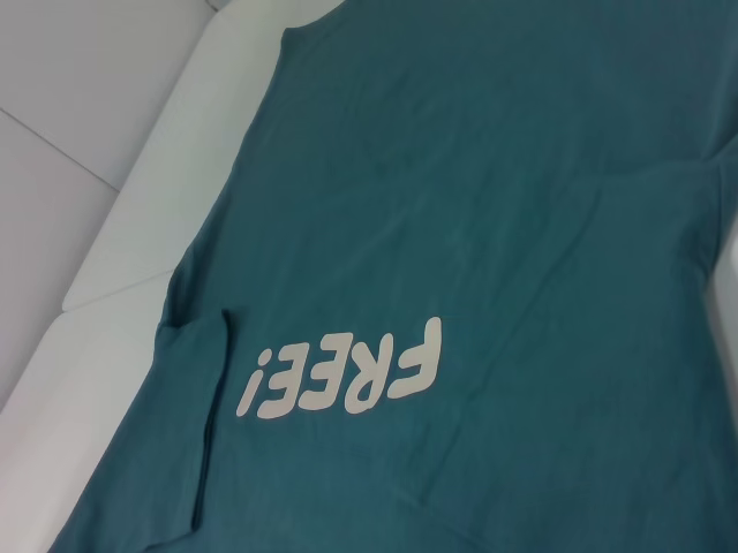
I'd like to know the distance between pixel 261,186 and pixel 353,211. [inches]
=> 7.0 in
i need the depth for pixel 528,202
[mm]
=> 398 mm
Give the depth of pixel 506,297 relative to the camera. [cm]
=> 36.8 cm
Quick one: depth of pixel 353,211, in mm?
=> 529 mm
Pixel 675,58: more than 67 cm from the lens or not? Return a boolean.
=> false
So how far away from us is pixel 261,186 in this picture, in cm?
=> 67.7 cm
